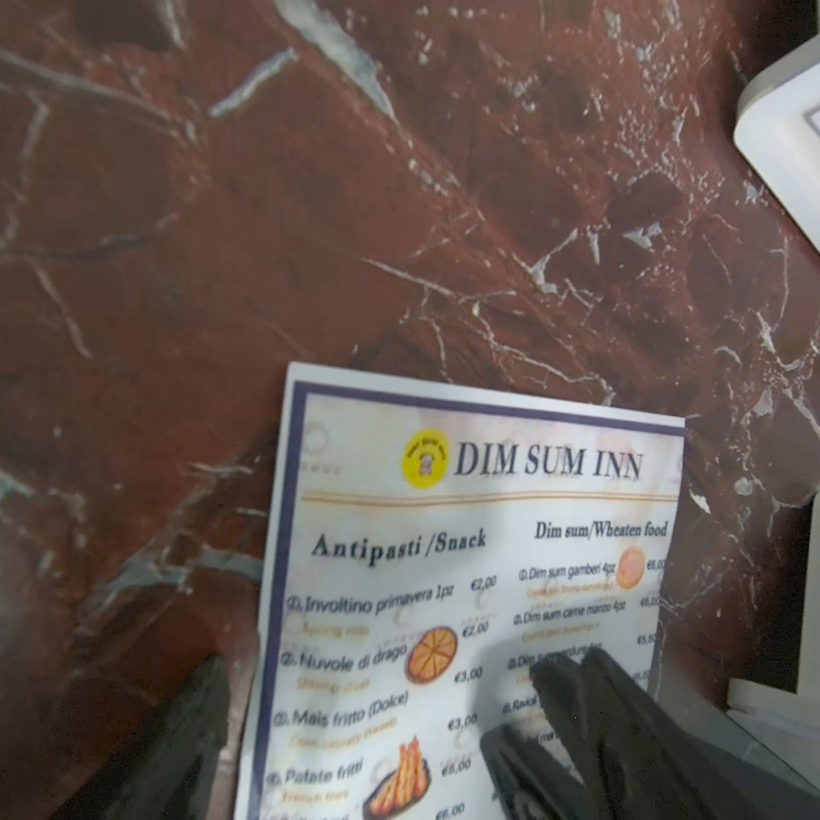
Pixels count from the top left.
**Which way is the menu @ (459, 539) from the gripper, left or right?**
I'd say right.

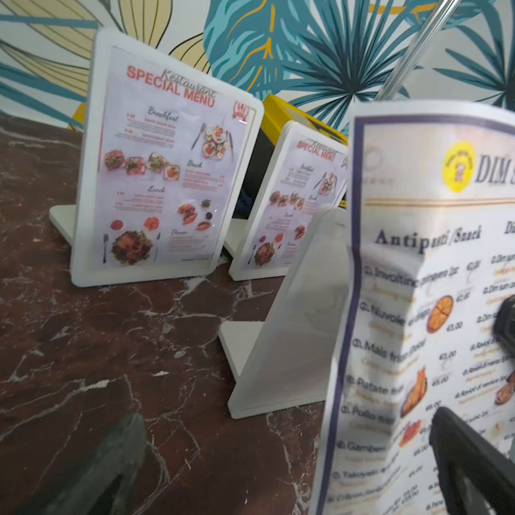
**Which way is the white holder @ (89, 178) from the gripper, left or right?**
I'd say left.

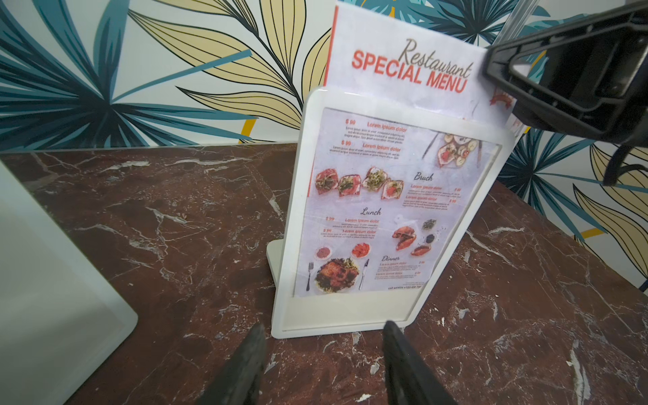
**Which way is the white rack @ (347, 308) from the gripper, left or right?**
I'd say right.

